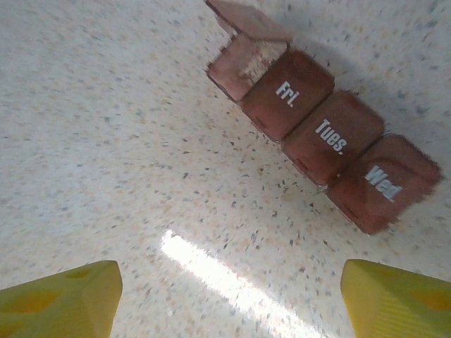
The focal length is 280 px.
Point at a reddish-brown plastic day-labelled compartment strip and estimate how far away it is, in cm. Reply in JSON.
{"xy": [343, 126], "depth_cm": 12.0}
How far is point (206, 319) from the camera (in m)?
0.164
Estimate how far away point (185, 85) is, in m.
0.172
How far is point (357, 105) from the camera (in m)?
0.118
